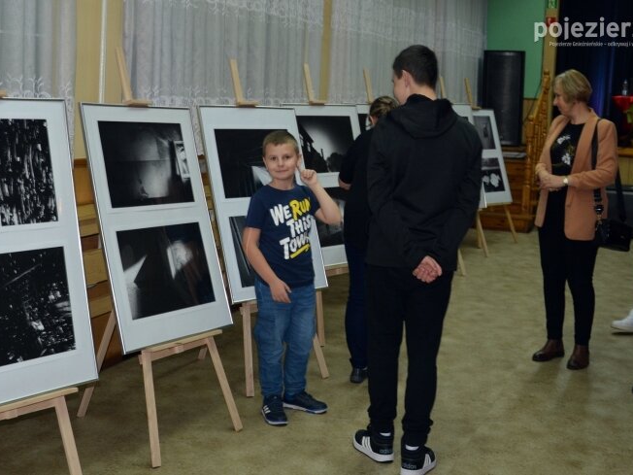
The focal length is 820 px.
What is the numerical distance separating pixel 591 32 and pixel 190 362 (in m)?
8.55

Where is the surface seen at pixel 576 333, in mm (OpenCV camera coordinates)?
(1343, 497, 4276)

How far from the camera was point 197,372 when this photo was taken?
13.5ft

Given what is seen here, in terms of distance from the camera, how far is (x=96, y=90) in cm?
410

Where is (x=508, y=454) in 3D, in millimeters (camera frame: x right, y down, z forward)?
(740, 836, 3188)

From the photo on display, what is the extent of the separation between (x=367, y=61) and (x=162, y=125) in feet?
12.7

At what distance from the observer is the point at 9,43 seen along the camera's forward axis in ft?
11.5

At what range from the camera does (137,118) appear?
10.7 ft

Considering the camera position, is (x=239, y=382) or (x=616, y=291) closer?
(x=239, y=382)

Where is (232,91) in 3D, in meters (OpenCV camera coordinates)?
(-0.51, -0.89, 5.01)

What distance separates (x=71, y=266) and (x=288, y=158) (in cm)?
95

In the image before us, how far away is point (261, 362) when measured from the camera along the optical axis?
3417 mm

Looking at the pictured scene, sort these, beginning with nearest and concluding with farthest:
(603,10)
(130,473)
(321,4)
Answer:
(130,473) → (321,4) → (603,10)

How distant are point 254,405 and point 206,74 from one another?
2068 mm

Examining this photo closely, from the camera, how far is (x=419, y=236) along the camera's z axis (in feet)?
9.08

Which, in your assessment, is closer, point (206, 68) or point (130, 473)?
point (130, 473)

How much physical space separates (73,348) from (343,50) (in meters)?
4.31

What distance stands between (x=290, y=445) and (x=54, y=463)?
885 mm

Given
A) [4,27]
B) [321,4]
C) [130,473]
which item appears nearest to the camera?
[130,473]

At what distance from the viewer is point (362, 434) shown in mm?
3161

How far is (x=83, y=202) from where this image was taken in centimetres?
406

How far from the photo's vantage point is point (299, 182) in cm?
445

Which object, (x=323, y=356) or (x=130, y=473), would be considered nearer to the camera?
(x=130, y=473)
